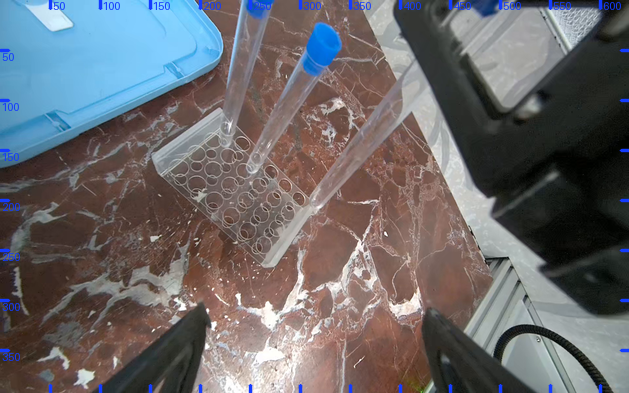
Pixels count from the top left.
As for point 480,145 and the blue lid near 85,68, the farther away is the blue lid near 85,68.
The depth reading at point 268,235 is 23.4 cm.
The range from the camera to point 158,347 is 7.2 cm.
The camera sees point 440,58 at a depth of 8.0 cm.
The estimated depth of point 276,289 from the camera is 22.8 cm.
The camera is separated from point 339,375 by 23.5 cm.
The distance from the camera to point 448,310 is 33.5 cm.
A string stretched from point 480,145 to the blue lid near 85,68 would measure 30.2 cm.
